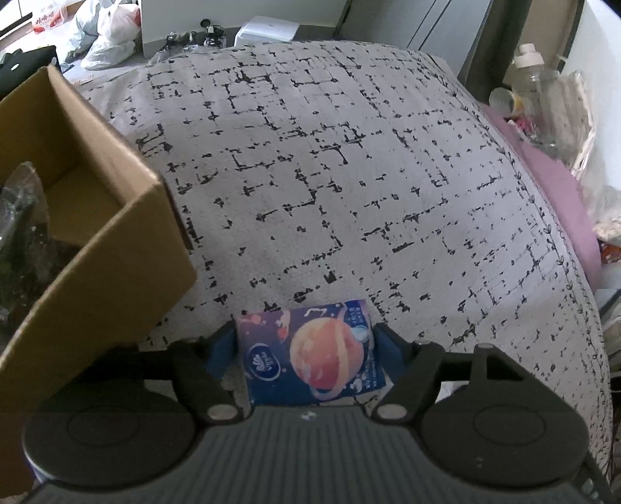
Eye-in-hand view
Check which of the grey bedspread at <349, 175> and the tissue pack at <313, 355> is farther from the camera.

grey bedspread

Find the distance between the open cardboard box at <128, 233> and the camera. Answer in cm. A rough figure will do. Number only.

8

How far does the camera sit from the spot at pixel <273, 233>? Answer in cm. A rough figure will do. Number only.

18

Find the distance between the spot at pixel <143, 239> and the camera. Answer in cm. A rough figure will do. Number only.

8

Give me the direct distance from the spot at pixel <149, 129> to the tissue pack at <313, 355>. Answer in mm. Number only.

200

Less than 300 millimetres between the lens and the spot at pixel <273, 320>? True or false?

True.

